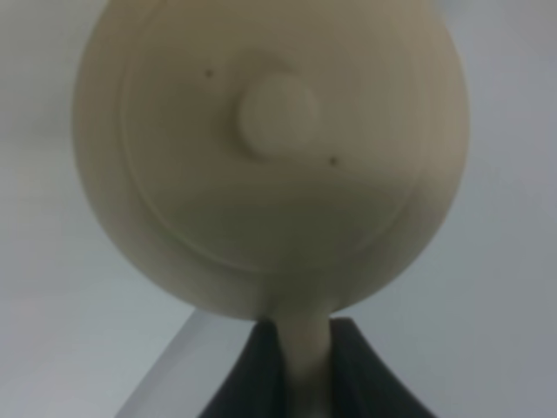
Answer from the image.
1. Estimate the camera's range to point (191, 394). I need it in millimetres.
389 millimetres.
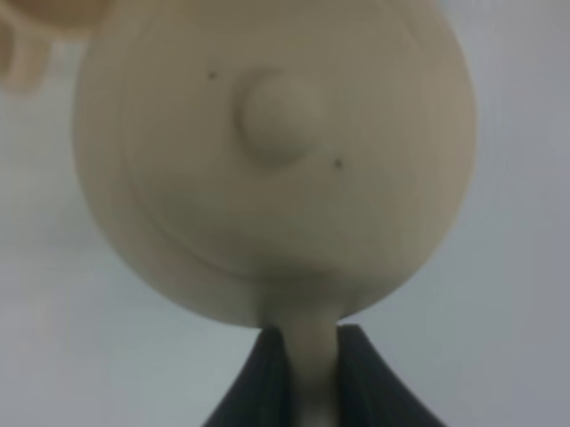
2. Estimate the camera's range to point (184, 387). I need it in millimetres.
340 millimetres.
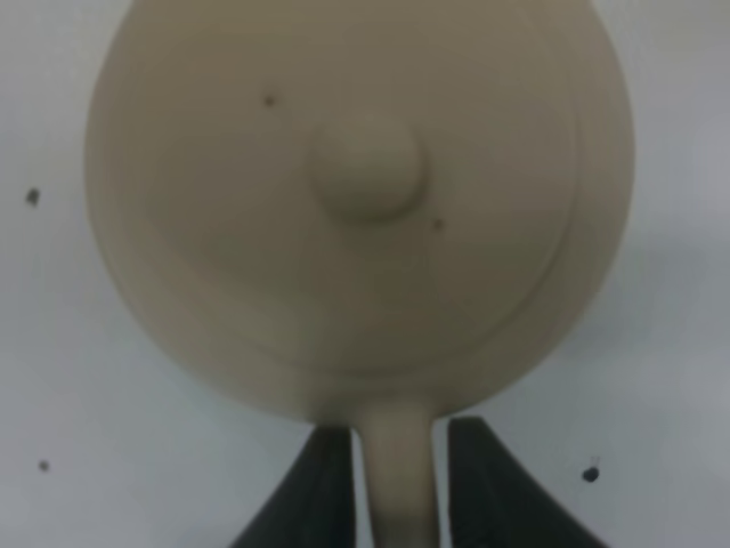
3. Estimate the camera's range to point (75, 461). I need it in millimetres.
163 millimetres.
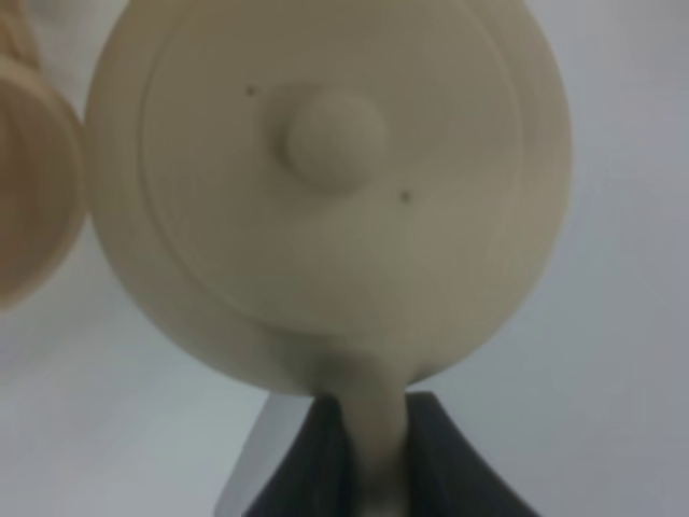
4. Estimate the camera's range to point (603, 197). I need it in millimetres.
311 millimetres.
